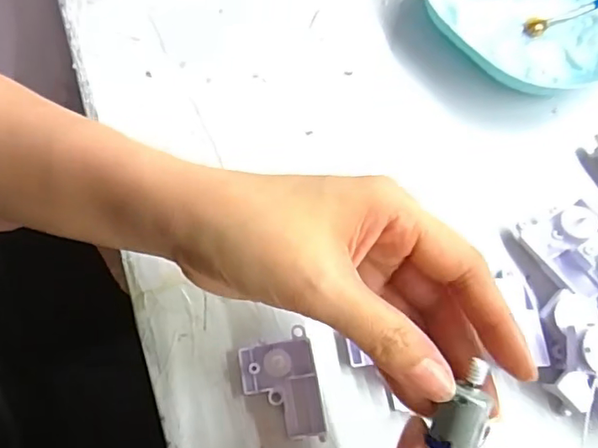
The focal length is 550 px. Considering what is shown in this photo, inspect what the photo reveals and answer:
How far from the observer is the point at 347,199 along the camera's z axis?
204 mm

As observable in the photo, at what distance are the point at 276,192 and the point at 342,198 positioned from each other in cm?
2.5

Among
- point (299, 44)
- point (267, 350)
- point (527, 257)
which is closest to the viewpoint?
point (267, 350)

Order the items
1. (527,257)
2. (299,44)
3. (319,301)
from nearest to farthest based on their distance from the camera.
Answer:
(319,301) → (527,257) → (299,44)

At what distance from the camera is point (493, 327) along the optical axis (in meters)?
0.210

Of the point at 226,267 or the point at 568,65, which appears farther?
the point at 568,65

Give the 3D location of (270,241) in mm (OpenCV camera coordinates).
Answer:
(-10, 6, 189)

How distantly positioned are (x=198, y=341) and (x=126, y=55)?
18.3 cm

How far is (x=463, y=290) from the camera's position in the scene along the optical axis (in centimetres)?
21.3

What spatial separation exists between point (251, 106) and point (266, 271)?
17.4 centimetres

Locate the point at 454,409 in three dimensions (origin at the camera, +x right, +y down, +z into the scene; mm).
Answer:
(54, 66, 202)

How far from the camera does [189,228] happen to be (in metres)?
0.196

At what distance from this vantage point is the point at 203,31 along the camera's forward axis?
341 mm

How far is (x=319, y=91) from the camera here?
339 millimetres

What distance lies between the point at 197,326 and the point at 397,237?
0.400 feet

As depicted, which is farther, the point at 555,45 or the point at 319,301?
the point at 555,45

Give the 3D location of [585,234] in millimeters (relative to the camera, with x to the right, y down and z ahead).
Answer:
(150, 6, 306)

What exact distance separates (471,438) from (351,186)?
0.325ft

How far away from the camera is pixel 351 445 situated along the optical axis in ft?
0.888

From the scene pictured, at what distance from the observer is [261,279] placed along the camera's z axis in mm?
191

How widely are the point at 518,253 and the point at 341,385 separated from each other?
123mm

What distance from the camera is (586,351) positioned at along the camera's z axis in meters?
0.264

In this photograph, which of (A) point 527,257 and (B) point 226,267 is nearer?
(B) point 226,267
